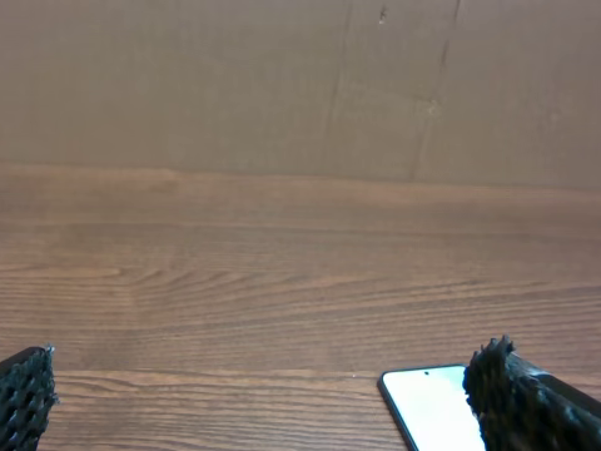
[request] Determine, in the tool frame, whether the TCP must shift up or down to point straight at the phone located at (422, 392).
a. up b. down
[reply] b. down
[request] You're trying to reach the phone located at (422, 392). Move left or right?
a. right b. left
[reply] a. right
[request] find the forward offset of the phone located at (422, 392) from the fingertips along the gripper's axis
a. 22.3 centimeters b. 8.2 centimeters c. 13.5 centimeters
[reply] c. 13.5 centimeters
